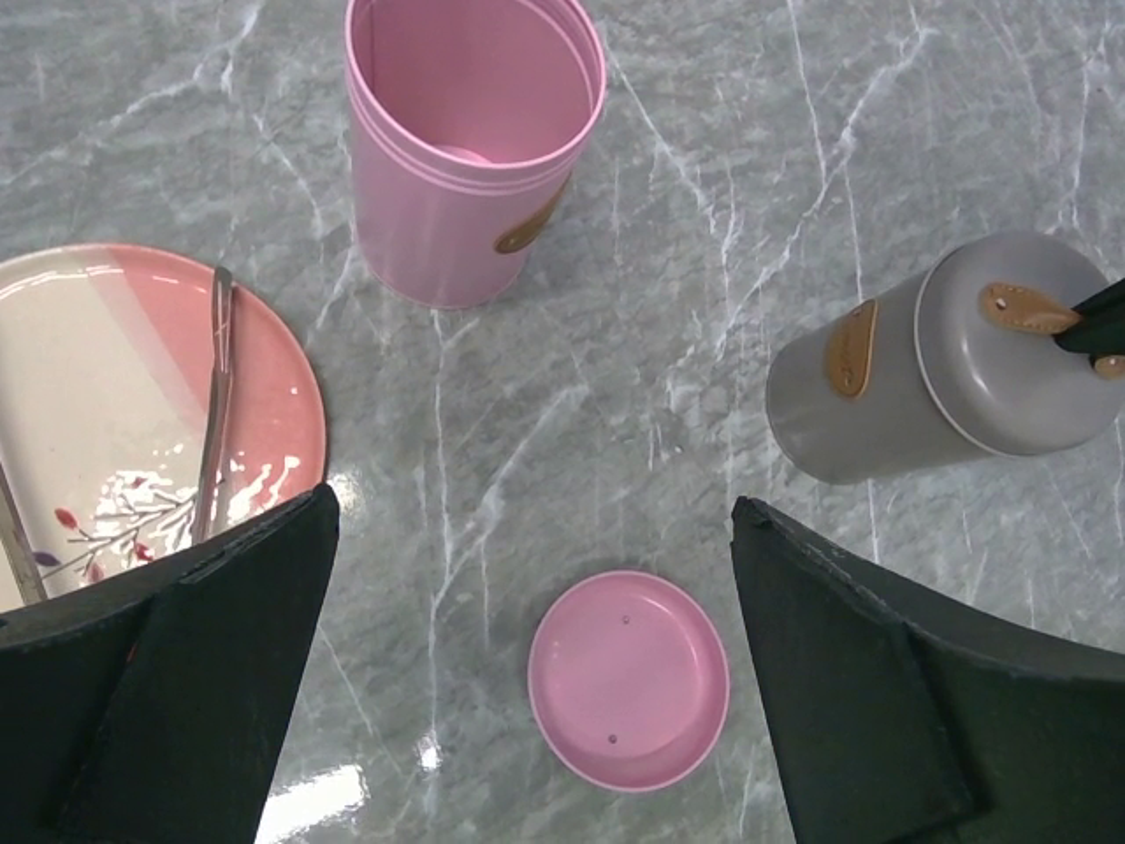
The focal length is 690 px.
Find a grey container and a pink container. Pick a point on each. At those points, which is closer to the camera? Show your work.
Grey container: at (962, 387), depth ≈ 30.5 cm
Pink container: at (475, 95), depth ≈ 36.0 cm
Depths: 30.5 < 36.0
Closer to the camera: grey container
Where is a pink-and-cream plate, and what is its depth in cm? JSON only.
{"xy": [102, 320], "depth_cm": 35.3}
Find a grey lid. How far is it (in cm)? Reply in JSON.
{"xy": [1016, 394], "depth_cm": 30.2}
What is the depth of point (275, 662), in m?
0.118
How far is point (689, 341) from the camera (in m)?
0.447
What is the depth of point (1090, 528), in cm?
50.2
